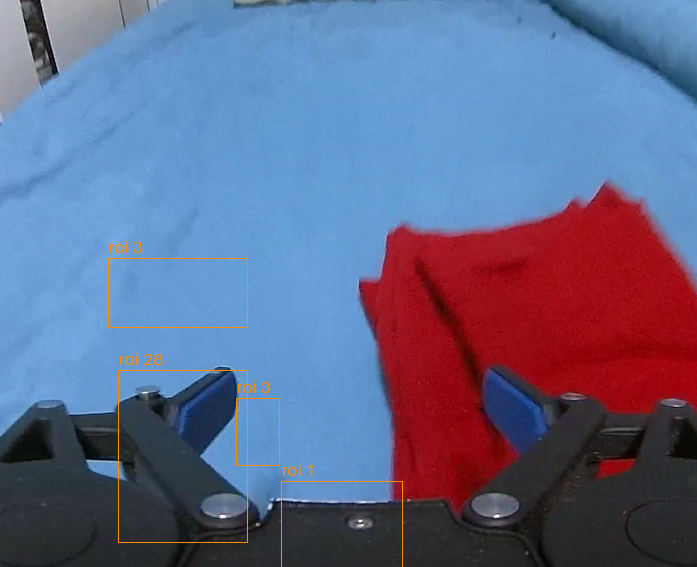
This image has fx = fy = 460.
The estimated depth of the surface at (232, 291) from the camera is 29.9 cm.
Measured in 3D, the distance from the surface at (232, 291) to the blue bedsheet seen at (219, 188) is 13.4 cm.
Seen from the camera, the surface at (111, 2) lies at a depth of 122.8 cm.
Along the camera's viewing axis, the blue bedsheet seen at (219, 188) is 39.2 cm out.
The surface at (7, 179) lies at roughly 42.3 cm from the camera.
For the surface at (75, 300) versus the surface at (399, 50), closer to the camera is the surface at (75, 300).
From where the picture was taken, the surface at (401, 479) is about 19.9 cm away.
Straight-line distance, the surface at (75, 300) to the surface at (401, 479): 25.8 cm.
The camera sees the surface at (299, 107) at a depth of 50.9 cm.
